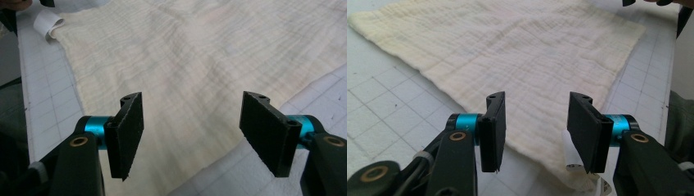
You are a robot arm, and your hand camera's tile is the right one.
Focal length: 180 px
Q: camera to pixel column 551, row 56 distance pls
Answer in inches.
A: 8.3 in
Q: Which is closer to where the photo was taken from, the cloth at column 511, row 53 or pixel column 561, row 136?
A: Pixel column 561, row 136
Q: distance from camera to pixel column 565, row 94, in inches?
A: 6.9 in
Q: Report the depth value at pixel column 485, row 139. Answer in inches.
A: 3.0 in
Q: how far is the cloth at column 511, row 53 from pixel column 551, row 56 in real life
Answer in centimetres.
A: 4.8 cm
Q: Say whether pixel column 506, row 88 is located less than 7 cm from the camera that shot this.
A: No
